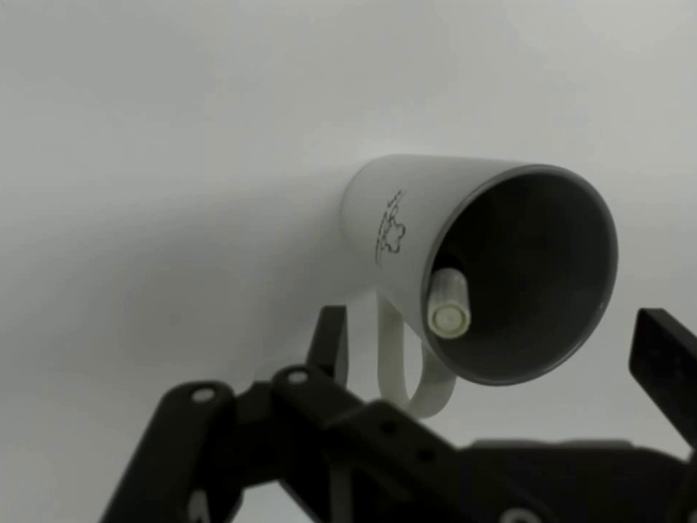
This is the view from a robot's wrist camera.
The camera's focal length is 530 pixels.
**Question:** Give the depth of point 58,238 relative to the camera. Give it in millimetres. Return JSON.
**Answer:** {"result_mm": 259}

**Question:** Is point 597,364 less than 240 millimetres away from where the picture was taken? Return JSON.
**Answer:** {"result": false}

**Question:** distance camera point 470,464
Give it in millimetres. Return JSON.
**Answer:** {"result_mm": 80}

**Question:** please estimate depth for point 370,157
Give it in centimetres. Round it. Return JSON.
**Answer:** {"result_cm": 29}

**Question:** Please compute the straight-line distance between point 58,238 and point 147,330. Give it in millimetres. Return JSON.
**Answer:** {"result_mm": 61}

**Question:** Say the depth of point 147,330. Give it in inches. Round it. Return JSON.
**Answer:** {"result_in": 11}

